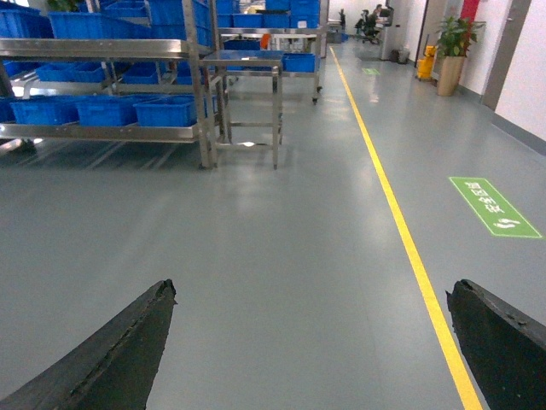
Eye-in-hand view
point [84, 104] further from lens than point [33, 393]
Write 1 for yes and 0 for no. 1
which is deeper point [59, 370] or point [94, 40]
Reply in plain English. point [94, 40]
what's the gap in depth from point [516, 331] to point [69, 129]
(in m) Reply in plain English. Estimated 2.31 m.
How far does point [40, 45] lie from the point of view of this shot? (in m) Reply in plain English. The depth is 2.12 m.
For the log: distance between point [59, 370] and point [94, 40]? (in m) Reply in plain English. roughly 2.53 m
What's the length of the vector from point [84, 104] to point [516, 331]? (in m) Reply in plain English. My estimate is 2.80 m.
